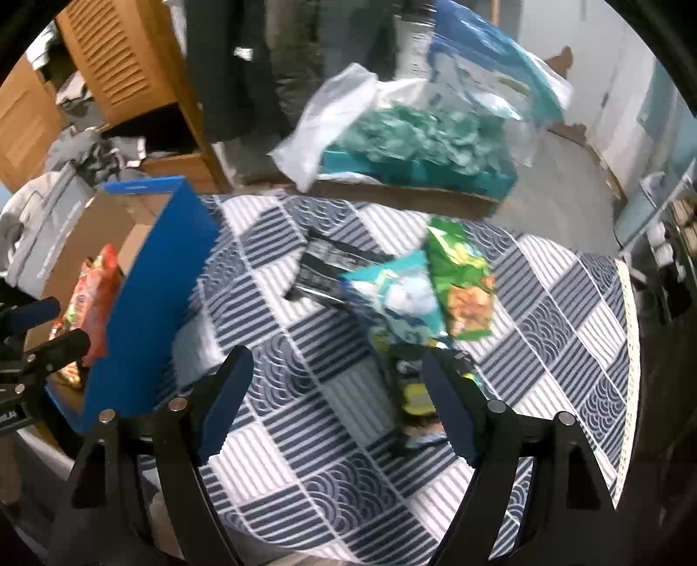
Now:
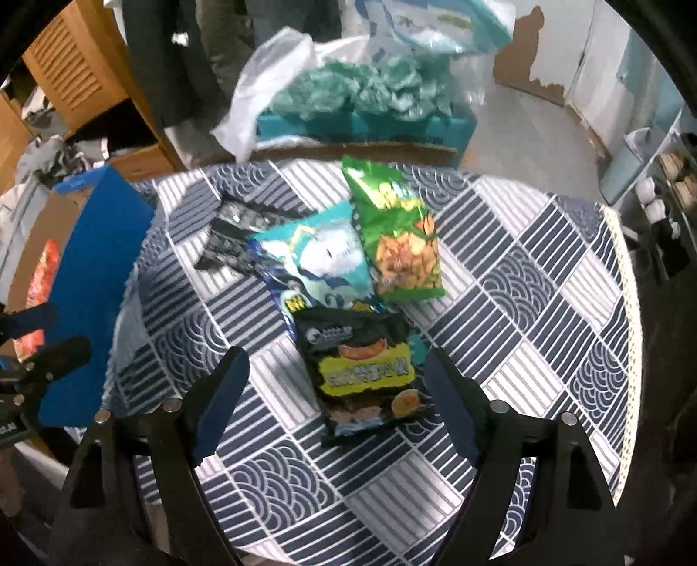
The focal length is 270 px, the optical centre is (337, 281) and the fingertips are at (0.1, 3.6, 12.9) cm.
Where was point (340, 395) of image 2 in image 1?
[419, 414]
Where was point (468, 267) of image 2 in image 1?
[509, 313]
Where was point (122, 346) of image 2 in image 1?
[186, 361]
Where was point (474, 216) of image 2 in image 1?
[516, 269]
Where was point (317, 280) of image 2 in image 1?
[399, 318]
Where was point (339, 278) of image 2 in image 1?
[417, 319]
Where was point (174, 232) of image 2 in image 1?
[250, 256]
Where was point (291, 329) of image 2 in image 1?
[373, 359]
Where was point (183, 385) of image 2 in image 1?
[259, 403]
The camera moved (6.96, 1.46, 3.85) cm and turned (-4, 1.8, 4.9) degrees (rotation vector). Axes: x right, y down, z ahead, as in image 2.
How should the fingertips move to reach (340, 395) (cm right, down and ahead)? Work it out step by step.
Match in image 1: (419, 414)
Lens distortion: too large to triangulate
Depth ≈ 17.3 cm
Right of the camera ≈ 0.2 cm
Down from the camera ≈ 7.8 cm
From the fingertips = (right, down, depth) − fingertips = (0.2, 7.8, 17.3) − (0.1, 3.6, 12.9) = (0.1, 4.2, 4.4) cm
Is that point where the fingertips would close? no
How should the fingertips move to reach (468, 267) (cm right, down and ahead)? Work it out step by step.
Match in image 1: (509, 313)
Lens distortion: too large to triangulate
Depth ≈ 23.6 cm
Right of the camera ≈ 12.5 cm
Down from the camera ≈ -1.4 cm
From the fingertips = (right, down, depth) − fingertips = (12.5, -1.4, 23.6) − (0.1, 3.6, 12.9) = (12.4, -5.0, 10.7) cm
Is that point where the fingertips would close? no
